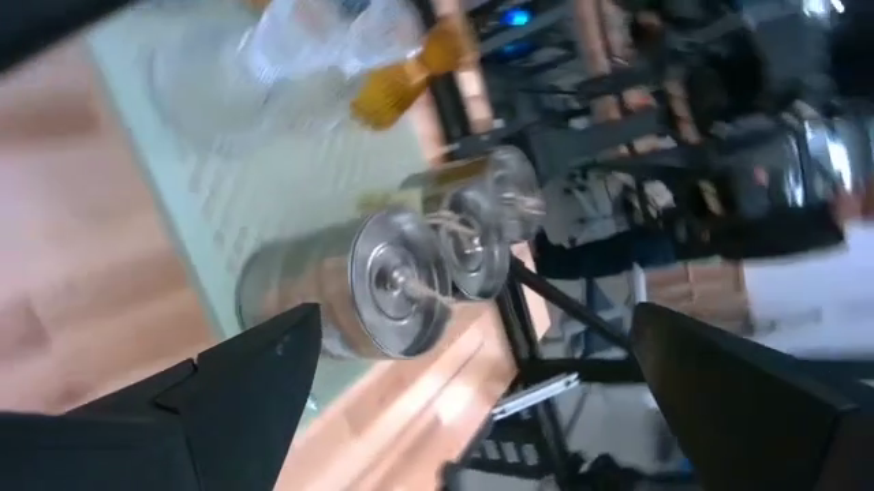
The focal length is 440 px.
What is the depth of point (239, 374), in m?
0.072
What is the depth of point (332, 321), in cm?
22.0
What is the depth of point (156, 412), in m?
0.058
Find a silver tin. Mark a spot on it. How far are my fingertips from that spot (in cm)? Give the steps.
Where the fingertips would meet: at (481, 327), depth ≈ 11.0 cm
Silver tin: at (342, 268), depth ≈ 21.5 cm
Ahead = object depth − fingertip depth = 21.5 − 11.0 = 10.5 cm
Right of the fingertips ≈ -5.8 cm
Down from the fingertips ≈ -1.0 cm
Distance = √(ahead² + right² + down²) = √(10.5² + (-5.8)² + (-1.0)²) = 12.0 cm
